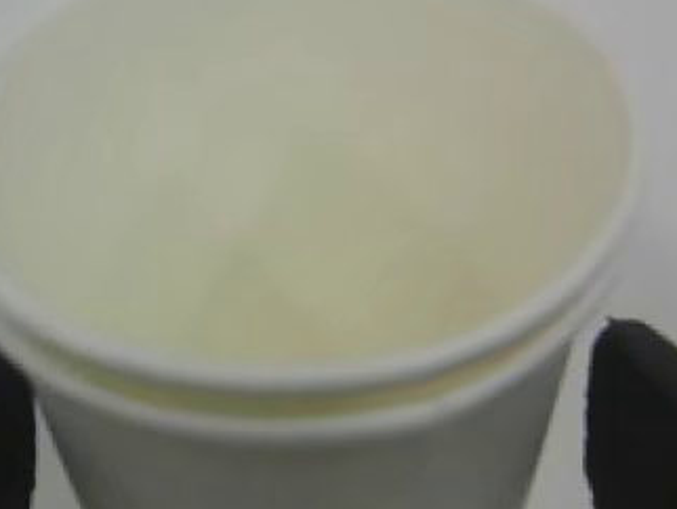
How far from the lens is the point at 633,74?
0.834 ft

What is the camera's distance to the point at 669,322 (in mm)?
194

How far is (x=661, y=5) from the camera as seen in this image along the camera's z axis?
0.279 meters

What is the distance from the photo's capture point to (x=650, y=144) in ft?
0.766

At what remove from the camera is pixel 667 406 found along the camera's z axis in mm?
99

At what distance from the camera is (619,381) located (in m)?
0.109
